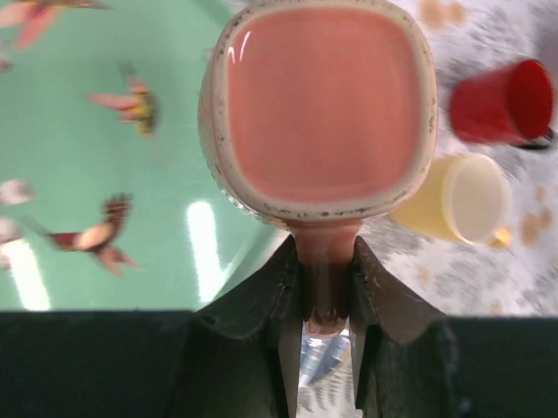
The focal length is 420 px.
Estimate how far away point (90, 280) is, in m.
0.306
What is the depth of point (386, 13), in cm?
8.4
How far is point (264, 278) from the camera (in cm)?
9.8
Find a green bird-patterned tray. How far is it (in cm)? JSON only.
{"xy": [77, 217], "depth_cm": 30.1}
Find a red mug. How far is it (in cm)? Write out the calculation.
Position in the image: (500, 112)
Edges: (450, 104), (553, 104)
Size in the image = 553 - 450 = 103 px
Real size ≈ 11.3 cm
Distance = focal length * real size / size in the image = 420 * 11.3 / 103 = 46.1 cm
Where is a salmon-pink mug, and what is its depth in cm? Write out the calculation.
Position in the image: (316, 115)
Edges: (202, 86), (405, 197)
Size in the image = sqrt((405 - 202)^2 + (197 - 86)^2) = 231 px
Real size ≈ 4.9 cm
Distance = focal length * real size / size in the image = 420 * 4.9 / 231 = 8.9 cm
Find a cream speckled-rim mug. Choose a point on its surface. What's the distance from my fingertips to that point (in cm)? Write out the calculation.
Where the fingertips would meet: pixel (325, 241), depth ≈ 14.9 cm
Cream speckled-rim mug: pixel (321, 223), depth ≈ 9.7 cm
Forward = object depth - fingertip depth = 9.7 - 14.9 = -5.2 cm
Right of the fingertips ≈ 0.0 cm
Down from the fingertips ≈ -1.1 cm
Distance = sqrt(forward^2 + right^2 + down^2) = sqrt((-5.2)^2 + 0.0^2 + (-1.1)^2) = 5.3 cm
